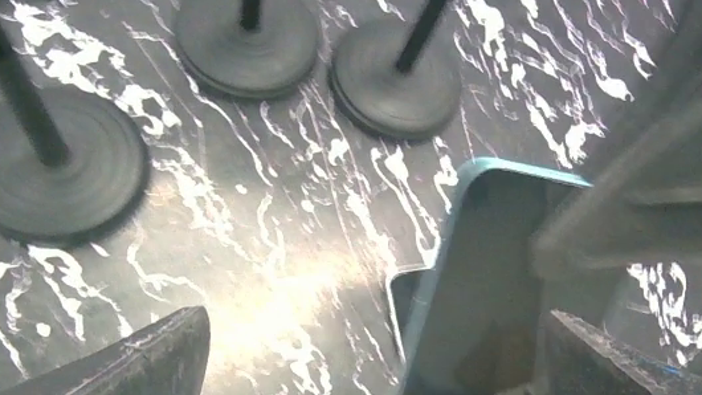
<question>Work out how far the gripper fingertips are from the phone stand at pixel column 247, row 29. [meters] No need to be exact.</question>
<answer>About 0.36 meters</answer>
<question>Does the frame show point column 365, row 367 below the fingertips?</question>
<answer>Yes</answer>
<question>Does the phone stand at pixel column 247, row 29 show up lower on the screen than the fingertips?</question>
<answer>No</answer>
